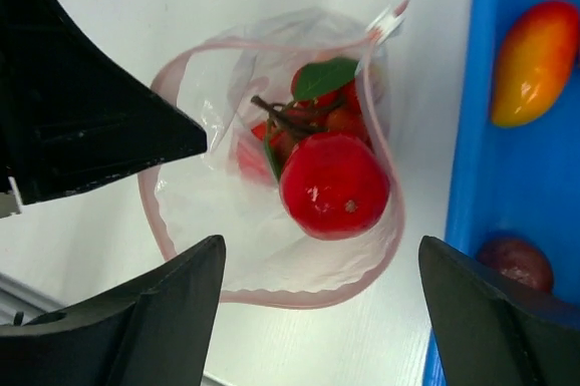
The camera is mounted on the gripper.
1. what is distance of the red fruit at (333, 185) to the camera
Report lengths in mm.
approximately 246 millimetres
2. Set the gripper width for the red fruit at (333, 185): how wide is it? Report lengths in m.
approximately 0.072 metres
